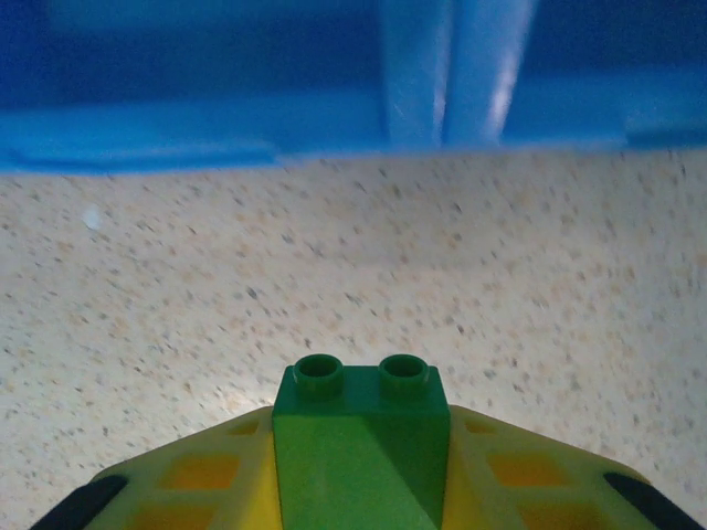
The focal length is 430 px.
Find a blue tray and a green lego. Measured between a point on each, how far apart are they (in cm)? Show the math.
Blue tray: at (128, 85), depth: about 15.8 cm
Green lego: at (361, 431), depth: about 7.6 cm
Offset in the image plane: about 12.8 cm
Depth offset = 15.8 - 7.6 = 8.2 cm
Total distance = sqrt(offset in the image plane^2 + depth offset^2) = sqrt(12.8^2 + 8.2^2) = 15.2 cm
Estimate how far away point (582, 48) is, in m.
0.14
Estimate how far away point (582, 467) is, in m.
0.06
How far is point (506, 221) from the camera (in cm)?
15.5
